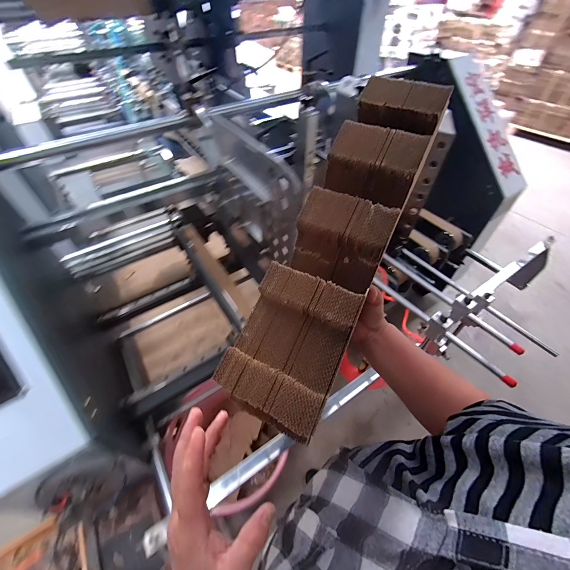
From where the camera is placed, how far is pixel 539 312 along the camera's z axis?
153.4cm

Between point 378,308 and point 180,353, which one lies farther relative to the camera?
point 180,353

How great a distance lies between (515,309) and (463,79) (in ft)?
4.110

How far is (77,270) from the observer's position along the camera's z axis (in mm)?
1260

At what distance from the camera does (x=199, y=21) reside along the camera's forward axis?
3.933 ft

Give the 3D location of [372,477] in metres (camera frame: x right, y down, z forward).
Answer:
(0.082, 0.181, 0.258)

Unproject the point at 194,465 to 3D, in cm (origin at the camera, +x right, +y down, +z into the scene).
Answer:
(-7.6, 15.0, 22.9)

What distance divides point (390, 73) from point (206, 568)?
1.657 metres

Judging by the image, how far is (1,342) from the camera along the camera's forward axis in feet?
1.922

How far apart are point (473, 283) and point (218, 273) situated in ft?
5.935

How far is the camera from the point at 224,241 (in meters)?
1.312

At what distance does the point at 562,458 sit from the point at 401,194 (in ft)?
0.772

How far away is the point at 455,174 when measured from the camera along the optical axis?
4.345ft

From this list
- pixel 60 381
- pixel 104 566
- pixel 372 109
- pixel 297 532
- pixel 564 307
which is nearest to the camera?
pixel 297 532

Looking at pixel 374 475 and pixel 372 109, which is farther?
pixel 372 109

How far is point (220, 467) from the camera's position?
1040 millimetres

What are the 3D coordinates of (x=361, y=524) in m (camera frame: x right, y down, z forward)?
(0.065, 0.202, 0.232)

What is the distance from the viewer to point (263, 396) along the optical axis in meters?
0.209

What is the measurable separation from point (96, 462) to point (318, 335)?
77.5 centimetres

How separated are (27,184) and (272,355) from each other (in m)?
1.454

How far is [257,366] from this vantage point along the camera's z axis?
219mm

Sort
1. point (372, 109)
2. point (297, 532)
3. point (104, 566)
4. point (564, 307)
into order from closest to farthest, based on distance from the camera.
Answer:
point (297, 532) → point (372, 109) → point (104, 566) → point (564, 307)
